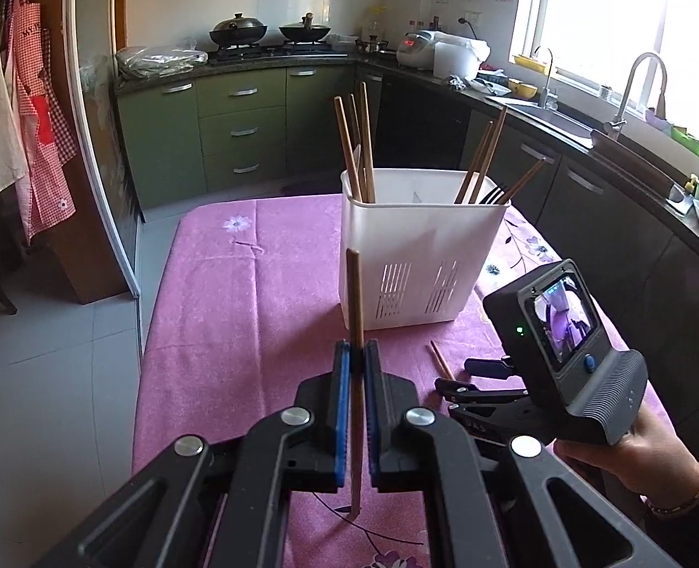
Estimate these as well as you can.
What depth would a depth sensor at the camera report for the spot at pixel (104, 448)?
around 31.5 in
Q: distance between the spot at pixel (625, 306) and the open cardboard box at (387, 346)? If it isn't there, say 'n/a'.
n/a
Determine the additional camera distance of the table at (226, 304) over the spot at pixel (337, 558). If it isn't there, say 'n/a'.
around 6.9 in
